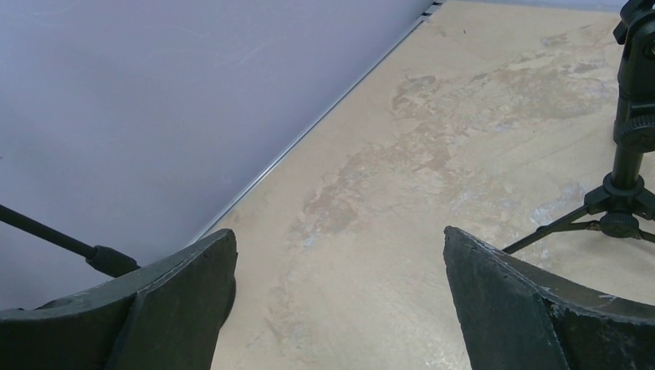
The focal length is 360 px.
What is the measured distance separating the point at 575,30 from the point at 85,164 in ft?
2.103

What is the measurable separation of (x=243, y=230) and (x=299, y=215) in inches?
3.56

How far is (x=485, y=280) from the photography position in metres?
0.102

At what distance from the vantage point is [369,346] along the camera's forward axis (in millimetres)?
329

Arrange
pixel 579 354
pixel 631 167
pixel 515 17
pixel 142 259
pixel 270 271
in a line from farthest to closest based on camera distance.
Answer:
pixel 142 259 → pixel 515 17 → pixel 270 271 → pixel 631 167 → pixel 579 354

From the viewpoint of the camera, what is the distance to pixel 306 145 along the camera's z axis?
1.800 feet

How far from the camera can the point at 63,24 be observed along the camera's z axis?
1.343 feet

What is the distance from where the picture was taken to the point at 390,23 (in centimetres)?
64.3

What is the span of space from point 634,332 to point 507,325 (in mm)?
38

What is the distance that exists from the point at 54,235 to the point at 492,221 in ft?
1.327

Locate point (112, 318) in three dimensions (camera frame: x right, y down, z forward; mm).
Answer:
(-42, 26, 71)

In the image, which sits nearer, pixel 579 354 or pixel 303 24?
pixel 579 354

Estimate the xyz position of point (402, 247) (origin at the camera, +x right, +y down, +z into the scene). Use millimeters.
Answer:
(78, 65, 373)

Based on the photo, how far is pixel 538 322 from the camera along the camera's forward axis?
7.6cm

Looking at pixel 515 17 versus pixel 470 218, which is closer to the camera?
pixel 470 218

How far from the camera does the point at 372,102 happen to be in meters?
0.535

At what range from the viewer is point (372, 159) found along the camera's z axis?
0.468 meters

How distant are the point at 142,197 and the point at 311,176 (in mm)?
251

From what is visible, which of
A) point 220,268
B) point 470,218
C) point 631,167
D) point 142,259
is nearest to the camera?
point 220,268

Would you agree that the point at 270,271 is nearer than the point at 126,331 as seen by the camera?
No

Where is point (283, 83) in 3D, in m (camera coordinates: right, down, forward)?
(-0.070, -0.161, 0.579)

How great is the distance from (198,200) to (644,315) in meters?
0.583

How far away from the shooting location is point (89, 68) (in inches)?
17.23
